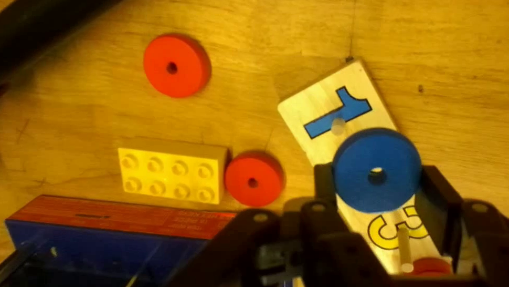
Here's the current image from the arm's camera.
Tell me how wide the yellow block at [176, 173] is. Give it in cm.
3.5

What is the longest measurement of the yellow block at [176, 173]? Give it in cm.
6.4

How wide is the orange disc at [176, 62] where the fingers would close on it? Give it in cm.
3.8

